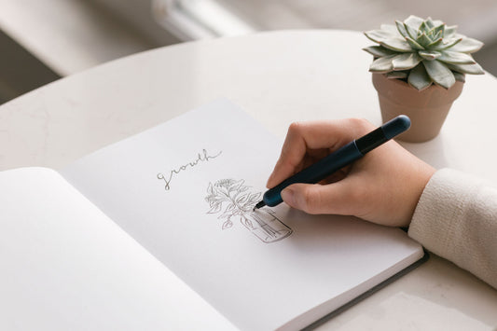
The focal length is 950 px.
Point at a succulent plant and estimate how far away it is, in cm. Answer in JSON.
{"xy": [422, 52], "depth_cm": 75.7}
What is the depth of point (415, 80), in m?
0.756
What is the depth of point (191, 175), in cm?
74.6
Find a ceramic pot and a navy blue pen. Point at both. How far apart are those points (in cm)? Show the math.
Ceramic pot: pixel (415, 105), depth ≈ 77.9 cm
Navy blue pen: pixel (338, 159), depth ≈ 70.9 cm
Offset in the image plane ≈ 8.3 cm
Depth offset = 77.9 - 70.9 = 7.0 cm
Straight-line distance = √(offset in the image plane² + depth offset²) = √(8.3² + 7.0²) = 10.9 cm
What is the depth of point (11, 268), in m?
0.656
